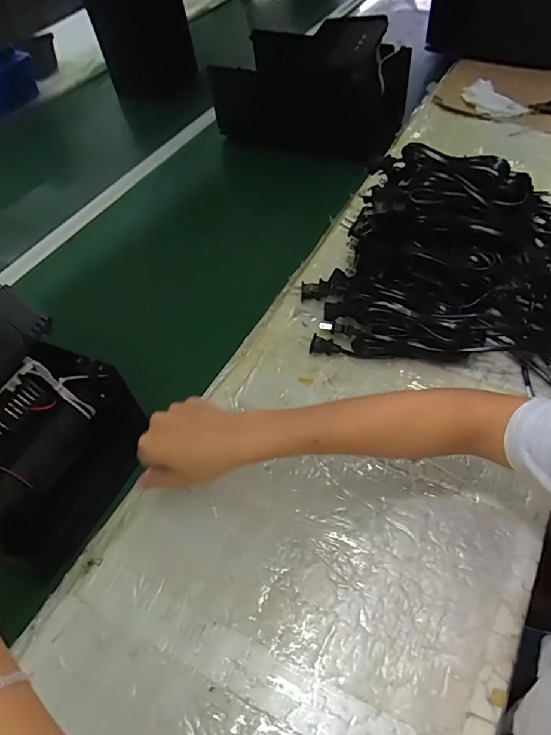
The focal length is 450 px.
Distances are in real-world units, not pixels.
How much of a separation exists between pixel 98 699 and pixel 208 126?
3.313 ft

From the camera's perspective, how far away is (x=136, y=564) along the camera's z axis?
0.452m

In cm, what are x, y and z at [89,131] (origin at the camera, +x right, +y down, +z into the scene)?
(-45.5, -57.2, 126.1)

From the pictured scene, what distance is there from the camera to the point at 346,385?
1.890ft

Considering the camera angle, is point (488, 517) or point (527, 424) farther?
point (488, 517)

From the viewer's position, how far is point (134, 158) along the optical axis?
4.330ft

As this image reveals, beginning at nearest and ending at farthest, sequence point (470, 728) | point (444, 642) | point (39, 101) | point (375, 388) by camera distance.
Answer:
1. point (470, 728)
2. point (444, 642)
3. point (375, 388)
4. point (39, 101)

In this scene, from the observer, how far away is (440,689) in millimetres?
351

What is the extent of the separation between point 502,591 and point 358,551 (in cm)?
14.3

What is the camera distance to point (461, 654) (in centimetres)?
36.7

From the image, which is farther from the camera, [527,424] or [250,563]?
[250,563]

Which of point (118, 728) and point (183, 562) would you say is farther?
point (183, 562)

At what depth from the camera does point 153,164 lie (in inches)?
41.73

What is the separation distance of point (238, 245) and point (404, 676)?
99.1 cm

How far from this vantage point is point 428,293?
2.090 feet

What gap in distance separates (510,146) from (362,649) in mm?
949

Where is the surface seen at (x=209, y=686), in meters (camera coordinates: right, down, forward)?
(-0.059, 0.286, 0.376)

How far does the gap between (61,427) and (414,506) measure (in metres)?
0.391

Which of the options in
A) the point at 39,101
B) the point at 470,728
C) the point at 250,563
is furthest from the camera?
the point at 39,101

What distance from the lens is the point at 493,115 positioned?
97.6 centimetres

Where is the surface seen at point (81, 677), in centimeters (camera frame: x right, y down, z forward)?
(-17.5, 28.3, 39.2)

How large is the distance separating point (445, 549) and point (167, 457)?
11.47 inches

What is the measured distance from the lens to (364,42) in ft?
2.893
